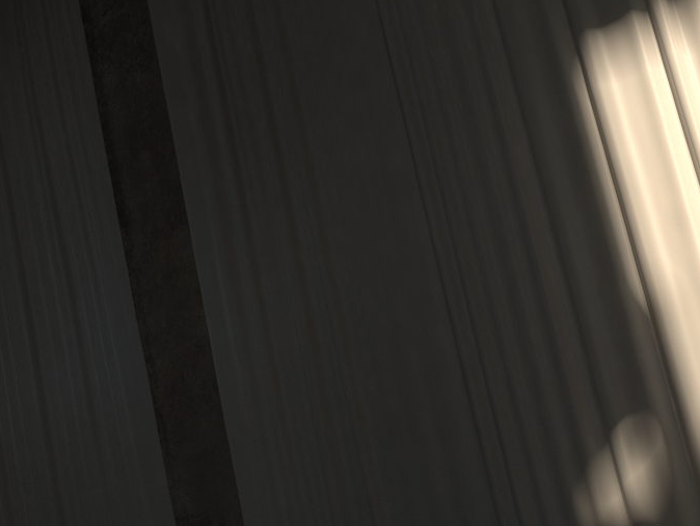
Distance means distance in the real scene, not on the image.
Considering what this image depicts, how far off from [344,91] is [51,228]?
13.1 feet

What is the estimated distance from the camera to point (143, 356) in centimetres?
953

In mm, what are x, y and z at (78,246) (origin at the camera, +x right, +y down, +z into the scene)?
(-2904, -158, 10000)

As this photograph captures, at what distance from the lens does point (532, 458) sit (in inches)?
269

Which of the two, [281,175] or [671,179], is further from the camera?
[281,175]

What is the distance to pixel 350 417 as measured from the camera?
784cm

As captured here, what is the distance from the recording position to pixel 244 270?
8.75 meters

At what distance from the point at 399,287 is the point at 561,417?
1.78 metres

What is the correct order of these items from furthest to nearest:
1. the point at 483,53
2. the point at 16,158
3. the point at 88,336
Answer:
the point at 16,158, the point at 88,336, the point at 483,53

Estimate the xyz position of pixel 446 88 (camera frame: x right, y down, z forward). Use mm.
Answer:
(793, -1417, 7634)

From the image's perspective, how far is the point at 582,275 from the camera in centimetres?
678

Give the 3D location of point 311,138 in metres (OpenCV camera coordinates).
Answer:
(-0.35, -1.11, 8.41)

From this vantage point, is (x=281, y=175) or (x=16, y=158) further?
(x=16, y=158)

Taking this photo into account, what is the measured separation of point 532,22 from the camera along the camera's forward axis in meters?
7.30

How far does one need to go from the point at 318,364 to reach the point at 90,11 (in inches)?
198

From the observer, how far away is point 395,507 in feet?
24.6

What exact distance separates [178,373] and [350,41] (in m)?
3.65

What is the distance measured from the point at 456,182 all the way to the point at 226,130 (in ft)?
8.30

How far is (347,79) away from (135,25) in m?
3.04

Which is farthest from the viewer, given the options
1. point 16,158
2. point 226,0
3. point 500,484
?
point 16,158

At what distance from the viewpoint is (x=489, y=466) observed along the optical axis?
6993mm

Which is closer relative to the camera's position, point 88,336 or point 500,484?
point 500,484

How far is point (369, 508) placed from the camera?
7.65 m
